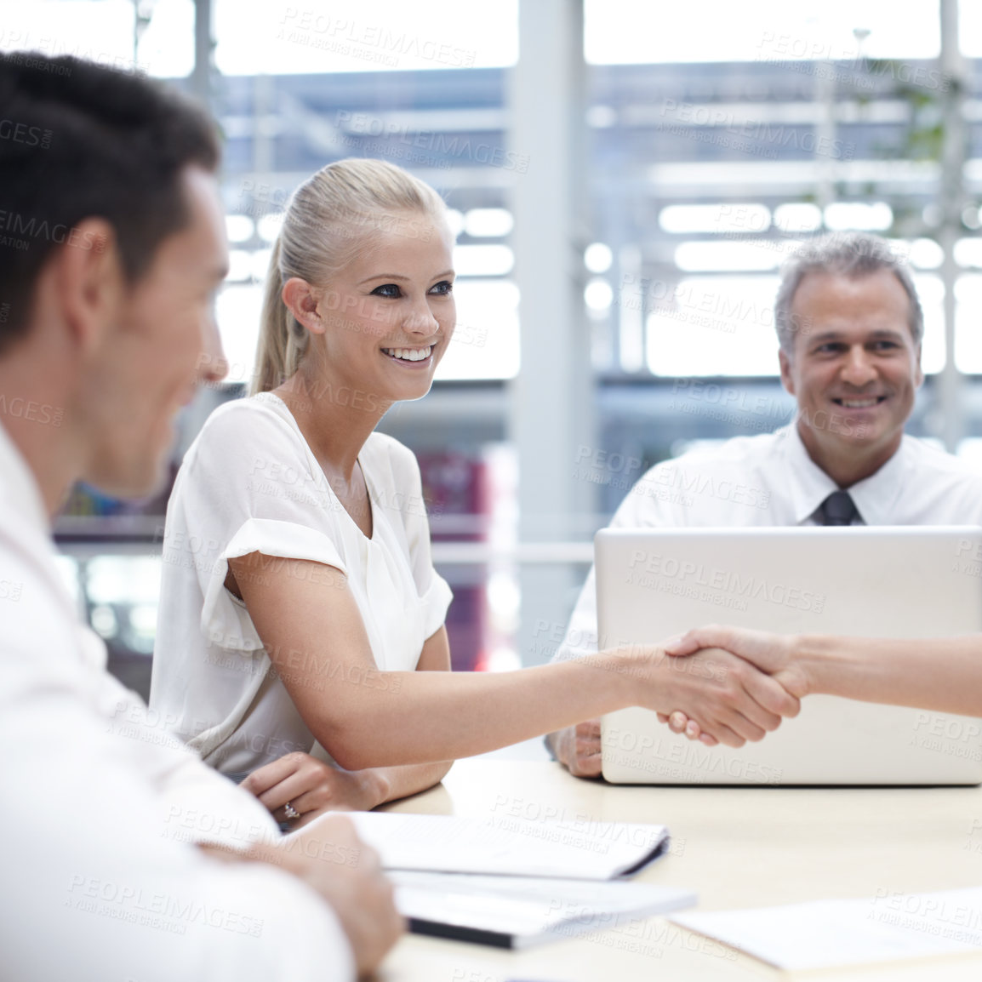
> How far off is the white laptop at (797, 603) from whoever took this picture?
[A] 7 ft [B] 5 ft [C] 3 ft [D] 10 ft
B
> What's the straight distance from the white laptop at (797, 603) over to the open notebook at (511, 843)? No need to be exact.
1 ft
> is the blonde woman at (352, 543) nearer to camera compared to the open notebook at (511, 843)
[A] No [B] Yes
A
